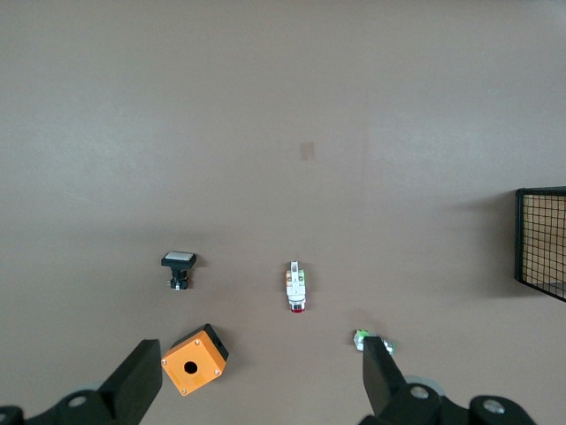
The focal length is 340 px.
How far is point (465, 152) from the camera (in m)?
0.562
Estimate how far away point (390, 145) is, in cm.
56.4
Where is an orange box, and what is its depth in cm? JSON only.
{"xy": [195, 360], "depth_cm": 54.2}
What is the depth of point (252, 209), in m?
0.580
